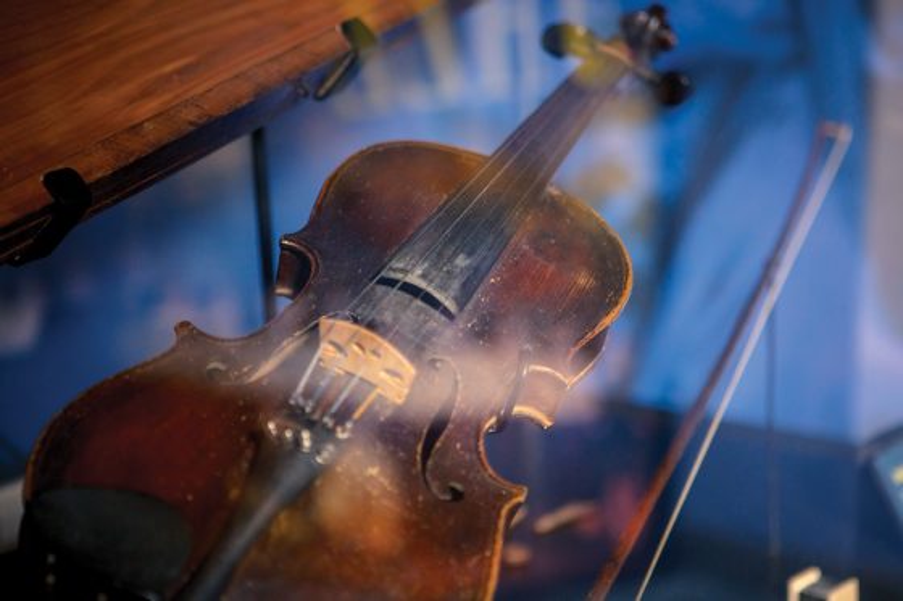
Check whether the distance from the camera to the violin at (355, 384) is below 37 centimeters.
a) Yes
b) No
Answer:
b) No
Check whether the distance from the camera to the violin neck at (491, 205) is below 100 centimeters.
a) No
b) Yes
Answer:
b) Yes
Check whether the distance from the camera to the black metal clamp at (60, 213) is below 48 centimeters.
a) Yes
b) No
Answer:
b) No
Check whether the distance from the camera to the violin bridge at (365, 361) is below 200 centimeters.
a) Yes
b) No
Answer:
a) Yes
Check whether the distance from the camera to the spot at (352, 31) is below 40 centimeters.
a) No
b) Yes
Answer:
a) No
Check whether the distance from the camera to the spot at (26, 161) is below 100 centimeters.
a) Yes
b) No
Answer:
a) Yes
